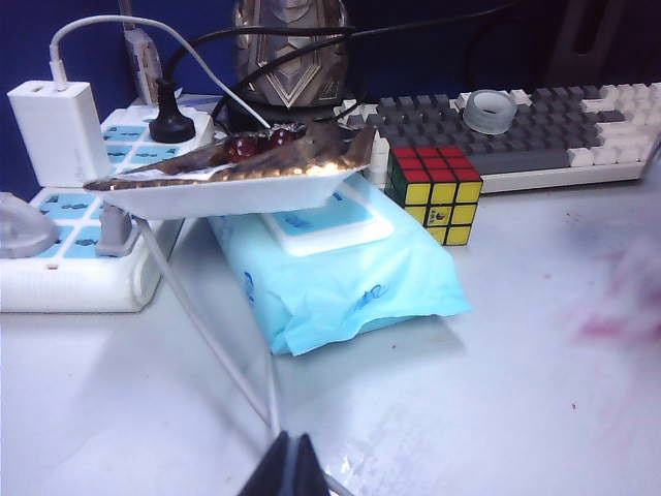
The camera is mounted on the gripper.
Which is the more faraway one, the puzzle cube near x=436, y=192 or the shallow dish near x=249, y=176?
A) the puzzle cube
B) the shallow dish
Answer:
A)
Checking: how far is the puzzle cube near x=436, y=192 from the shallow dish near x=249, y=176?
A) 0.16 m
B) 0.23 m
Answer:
A)
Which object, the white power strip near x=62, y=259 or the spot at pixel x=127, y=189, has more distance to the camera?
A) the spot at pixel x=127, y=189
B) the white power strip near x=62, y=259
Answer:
B)
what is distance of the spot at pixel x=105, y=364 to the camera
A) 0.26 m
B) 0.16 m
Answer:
A)
